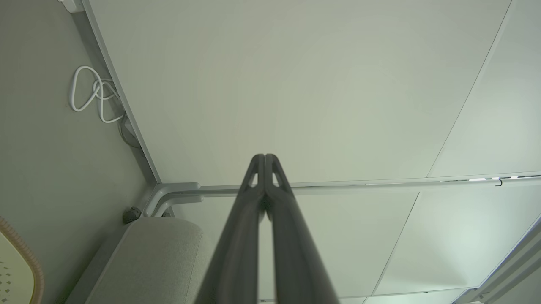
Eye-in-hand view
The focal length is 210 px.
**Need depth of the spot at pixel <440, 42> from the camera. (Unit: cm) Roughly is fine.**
60

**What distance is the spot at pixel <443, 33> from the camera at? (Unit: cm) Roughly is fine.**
59

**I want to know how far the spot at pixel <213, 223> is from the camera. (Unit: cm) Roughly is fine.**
104

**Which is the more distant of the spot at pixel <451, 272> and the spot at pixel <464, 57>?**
spot at pixel <451, 272>

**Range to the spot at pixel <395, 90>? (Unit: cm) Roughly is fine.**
68

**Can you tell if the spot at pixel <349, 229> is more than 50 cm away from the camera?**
Yes

